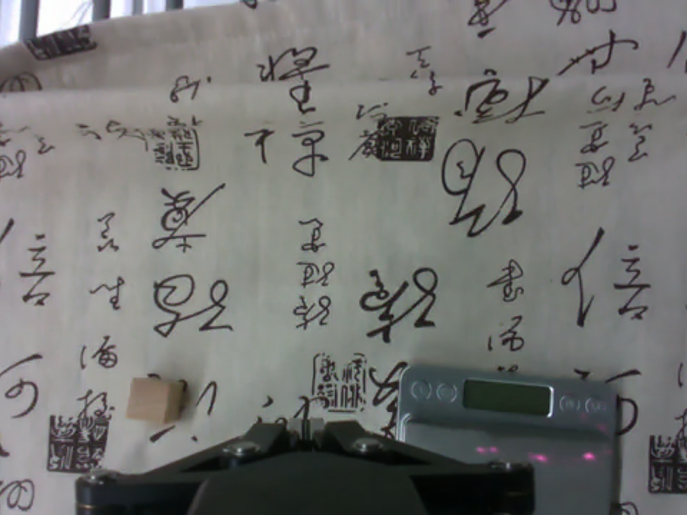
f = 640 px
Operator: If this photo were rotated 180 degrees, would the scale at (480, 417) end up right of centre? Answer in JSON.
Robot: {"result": "no"}
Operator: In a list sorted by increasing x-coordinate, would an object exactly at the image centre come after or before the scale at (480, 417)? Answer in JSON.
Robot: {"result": "before"}
